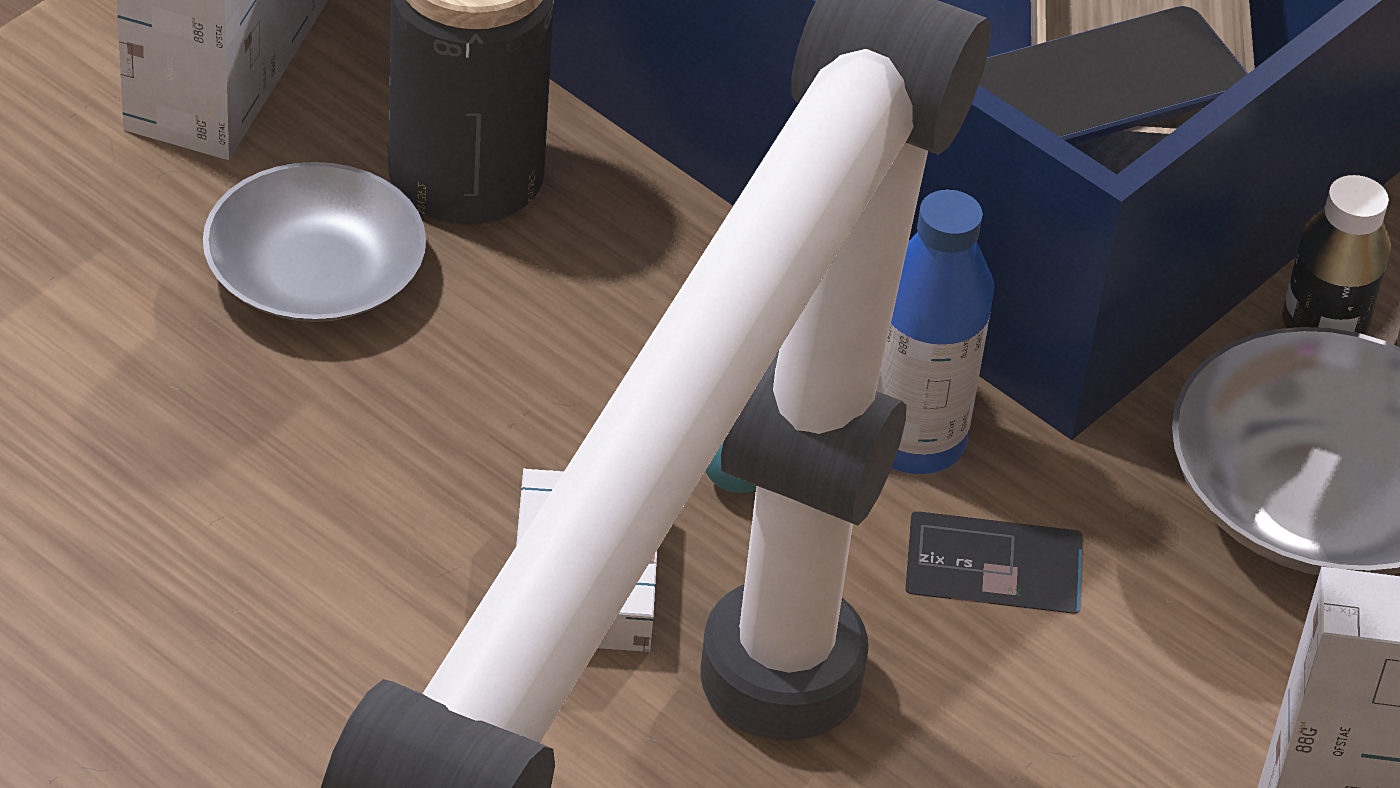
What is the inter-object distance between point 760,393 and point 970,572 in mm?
245

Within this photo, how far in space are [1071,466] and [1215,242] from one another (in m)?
0.14

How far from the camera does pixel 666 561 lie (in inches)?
74.70

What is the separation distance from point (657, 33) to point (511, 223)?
127mm

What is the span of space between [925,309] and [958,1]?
37.6cm

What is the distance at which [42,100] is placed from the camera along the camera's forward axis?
2.09 m

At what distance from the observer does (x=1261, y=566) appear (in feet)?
6.31

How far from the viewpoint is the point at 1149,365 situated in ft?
6.55

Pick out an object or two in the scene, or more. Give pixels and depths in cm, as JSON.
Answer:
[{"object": "phone", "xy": [1116, 74], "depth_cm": 208.4}, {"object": "bottle", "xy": [1340, 260], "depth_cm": 196.4}]

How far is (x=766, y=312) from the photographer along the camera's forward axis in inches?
58.86

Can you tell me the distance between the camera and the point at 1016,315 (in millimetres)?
1950

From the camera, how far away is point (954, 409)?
1.92m

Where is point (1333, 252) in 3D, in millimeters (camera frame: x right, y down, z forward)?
(322, -72, 1964)

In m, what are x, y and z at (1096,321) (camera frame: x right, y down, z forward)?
(0.196, -0.036, 1.908)

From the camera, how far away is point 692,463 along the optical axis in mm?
1456

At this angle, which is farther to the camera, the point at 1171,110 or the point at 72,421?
the point at 1171,110

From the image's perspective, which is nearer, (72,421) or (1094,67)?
(72,421)

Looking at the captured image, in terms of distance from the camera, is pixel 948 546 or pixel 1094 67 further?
pixel 1094 67
